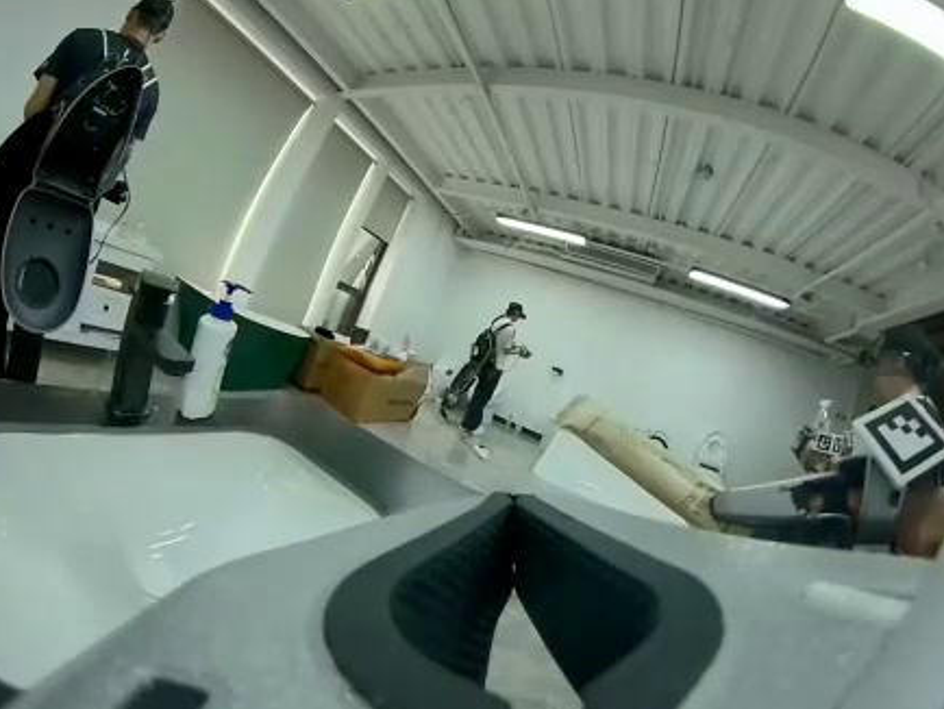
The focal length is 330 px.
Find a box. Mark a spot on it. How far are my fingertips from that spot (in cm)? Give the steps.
Where the fingertips would meet: at (533, 486), depth ≈ 11.0 cm
Box: at (368, 396), depth ≈ 268.8 cm
Ahead = object depth − fingertip depth = 268.8 − 11.0 = 257.8 cm
Right of the fingertips ≈ -123.8 cm
Down from the fingertips ≈ 48.0 cm
Straight-line distance = √(ahead² + right² + down²) = √(257.8² + (-123.8)² + 48.0²) = 290.0 cm
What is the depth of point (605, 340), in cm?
464.2
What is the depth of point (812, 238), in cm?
240.8
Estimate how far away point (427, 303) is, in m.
5.09
